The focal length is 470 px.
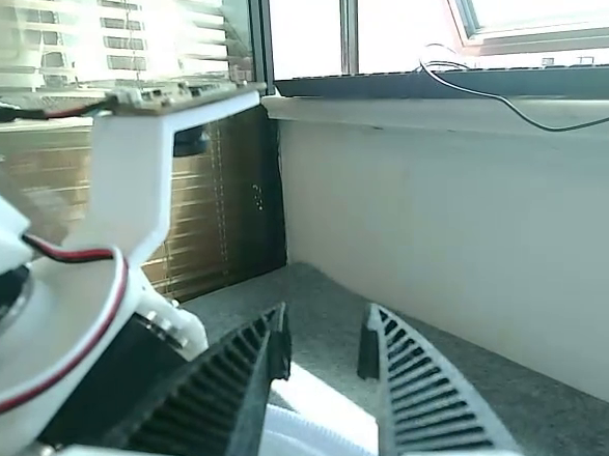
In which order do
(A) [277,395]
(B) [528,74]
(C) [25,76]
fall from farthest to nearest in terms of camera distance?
(C) [25,76]
(A) [277,395]
(B) [528,74]

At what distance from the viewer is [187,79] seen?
2.211 ft

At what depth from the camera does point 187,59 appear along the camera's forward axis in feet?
2.198

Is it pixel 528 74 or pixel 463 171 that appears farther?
pixel 463 171

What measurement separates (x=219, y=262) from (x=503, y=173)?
0.472 m

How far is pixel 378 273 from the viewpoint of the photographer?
0.653 m

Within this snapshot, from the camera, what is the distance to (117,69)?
0.616 m

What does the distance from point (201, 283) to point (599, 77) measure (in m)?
0.605

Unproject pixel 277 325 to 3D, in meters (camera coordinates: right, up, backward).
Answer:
(-0.007, -0.025, -0.119)

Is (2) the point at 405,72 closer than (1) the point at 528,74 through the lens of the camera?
No

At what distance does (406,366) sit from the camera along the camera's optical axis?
0.100m

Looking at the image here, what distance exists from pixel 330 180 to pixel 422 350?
60.1 centimetres

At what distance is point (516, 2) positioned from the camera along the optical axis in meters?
0.830

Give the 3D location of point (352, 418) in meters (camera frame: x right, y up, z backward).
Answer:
(0.044, -0.175, -0.429)

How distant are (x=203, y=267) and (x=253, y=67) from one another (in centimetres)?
32.3

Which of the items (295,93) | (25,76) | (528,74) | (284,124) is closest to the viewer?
(528,74)

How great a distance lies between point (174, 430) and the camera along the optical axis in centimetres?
8.4

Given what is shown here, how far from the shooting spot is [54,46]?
0.566 metres

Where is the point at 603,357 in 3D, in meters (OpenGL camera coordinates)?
(0.280, -0.121, -0.426)

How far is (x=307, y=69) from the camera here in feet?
2.573

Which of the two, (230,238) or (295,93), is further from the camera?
(230,238)

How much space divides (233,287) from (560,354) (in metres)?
0.453

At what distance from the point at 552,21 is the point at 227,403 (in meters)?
0.915
